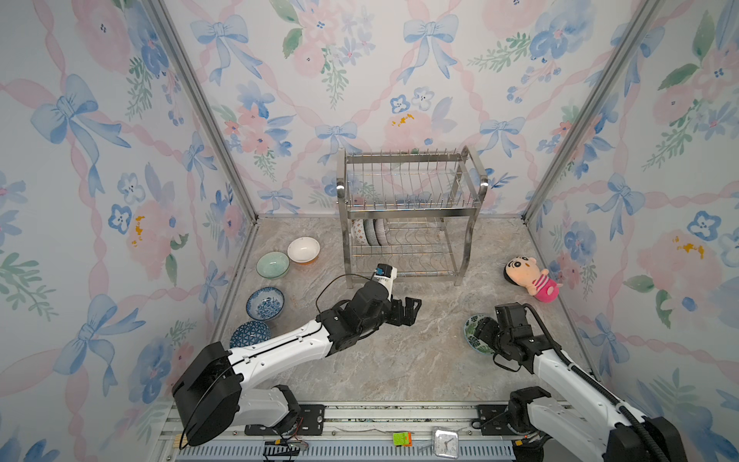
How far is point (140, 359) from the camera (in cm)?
65.5
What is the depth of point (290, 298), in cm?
98.7
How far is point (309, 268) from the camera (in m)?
1.063
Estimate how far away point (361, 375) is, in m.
0.831
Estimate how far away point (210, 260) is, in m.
0.960
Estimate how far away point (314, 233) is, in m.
1.176
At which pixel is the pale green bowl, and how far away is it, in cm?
(271, 265), 103.9 cm
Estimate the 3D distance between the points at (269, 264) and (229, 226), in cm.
23.0
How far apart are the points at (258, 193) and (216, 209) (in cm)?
20.8
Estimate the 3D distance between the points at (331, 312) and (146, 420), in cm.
54.1
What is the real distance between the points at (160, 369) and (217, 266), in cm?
36.1
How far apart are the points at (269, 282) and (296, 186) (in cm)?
39.0
